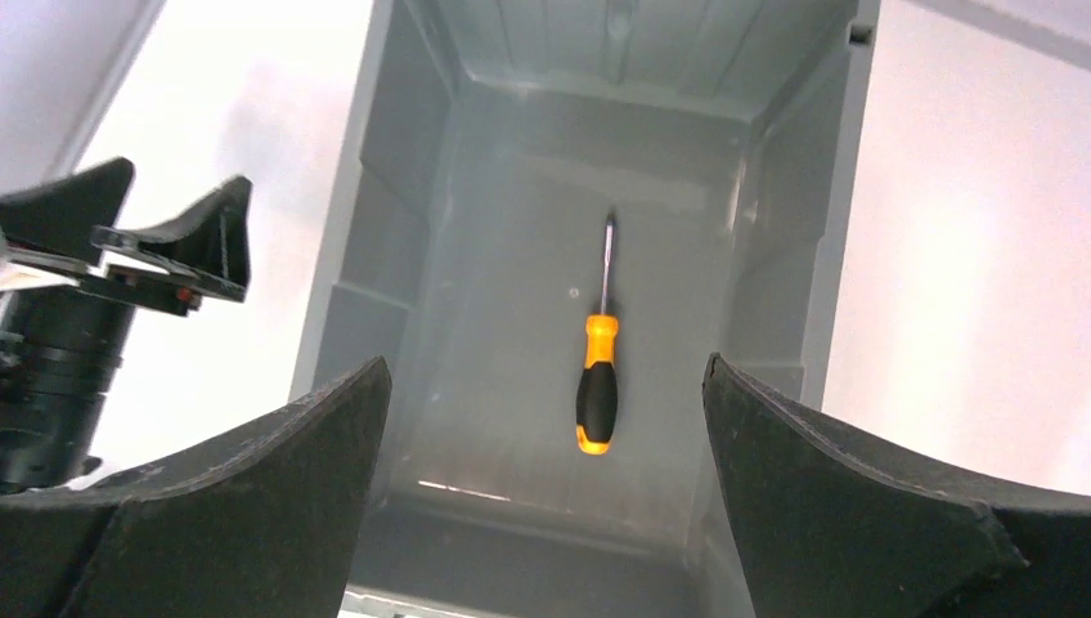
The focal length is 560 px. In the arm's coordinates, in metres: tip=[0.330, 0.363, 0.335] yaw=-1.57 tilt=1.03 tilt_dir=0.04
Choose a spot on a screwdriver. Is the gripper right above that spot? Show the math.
Screwdriver: at (596, 395)
Spot straight below the gripper: (570, 379)
Gap right in the picture: about 0.020 m
Gap up in the picture: about -0.013 m
Picture right, in the arm's axes = (cos(yaw), sin(yaw)) = (cos(-1.57), sin(-1.57)) = (0.001, -1.000)
Picture up, in the arm's axes = (-sin(yaw), cos(yaw)) = (1.000, 0.001)
Move = gap right * picture right + gap up * picture up = 0.020 * (0.001, -1.000) + (-0.013) * (1.000, 0.001) = (-0.013, -0.020) m
Target = tip + move = (0.330, 0.363) + (-0.013, -0.020) = (0.317, 0.343) m
Length of the move = sqrt((-0.013)^2 + (-0.020)^2) = 0.024 m
Lined up (within 0.02 m)? 0.024 >= 0.02, so no
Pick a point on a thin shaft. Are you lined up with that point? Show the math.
Thin shaft: at (611, 222)
Spot straight below the gripper: (570, 379)
Gap right in the picture: about 0.035 m
Gap up in the picture: about 0.131 m
Picture right, in the arm's axes = (cos(yaw), sin(yaw)) = (cos(-1.57), sin(-1.57)) = (0.001, -1.000)
Picture up, in the arm's axes = (-sin(yaw), cos(yaw)) = (1.000, 0.001)
Move = gap right * picture right + gap up * picture up = 0.035 * (0.001, -1.000) + 0.131 * (1.000, 0.001) = (0.131, -0.035) m
Target = tip + move = (0.330, 0.363) + (0.131, -0.035) = (0.461, 0.328) m
Length of the move = sqrt(0.131^2 + (-0.035)^2) = 0.136 m
Lined up (within 0.02 m)? 0.136 >= 0.02, so no
